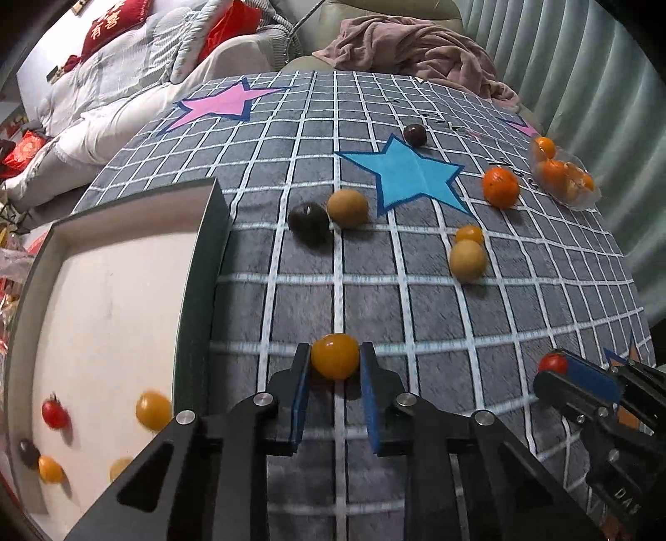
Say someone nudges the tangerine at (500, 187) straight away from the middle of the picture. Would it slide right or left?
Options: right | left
right
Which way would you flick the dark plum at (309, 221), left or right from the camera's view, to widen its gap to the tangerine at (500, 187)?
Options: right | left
left
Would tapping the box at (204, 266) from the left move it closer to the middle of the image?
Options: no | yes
yes
